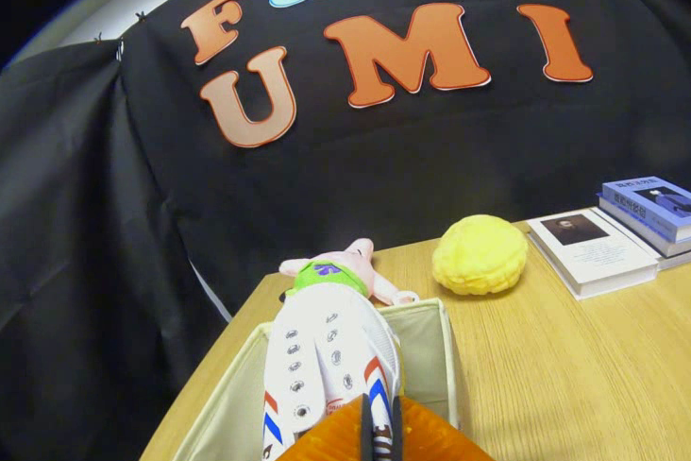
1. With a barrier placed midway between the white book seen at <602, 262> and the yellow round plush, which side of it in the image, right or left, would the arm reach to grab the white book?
right
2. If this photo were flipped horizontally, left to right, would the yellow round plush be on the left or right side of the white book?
right
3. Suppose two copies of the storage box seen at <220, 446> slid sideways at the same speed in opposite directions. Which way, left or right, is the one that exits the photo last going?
right
